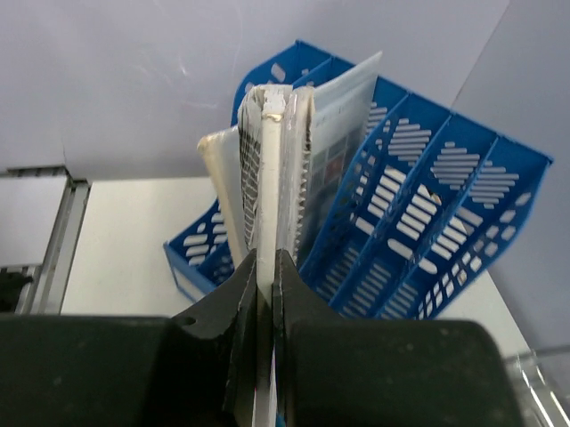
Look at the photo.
Q: Taking 90 cm as the threshold, is the spot at (468,173) beyond it from the camera? True or false?
A: false
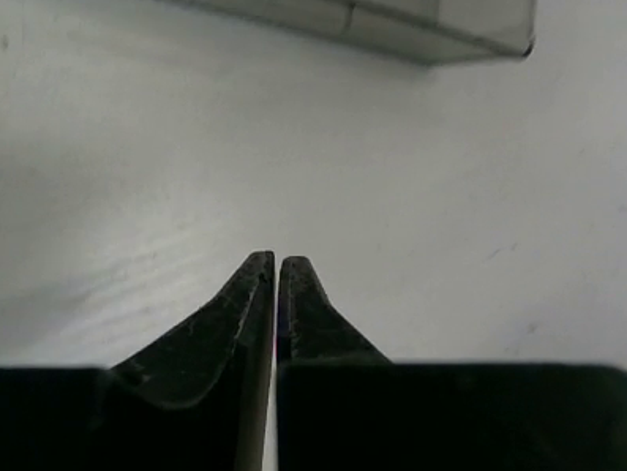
Q: Taking 40 cm as the threshold, is the spot at (117,64) beyond it from the camera? True or false?
A: false
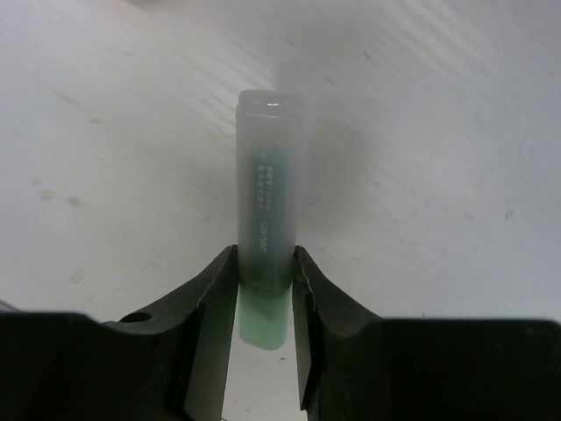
Q: Taking 36 cm as the threshold, is the spot at (117,291) beyond it from the camera? True or false?
A: false
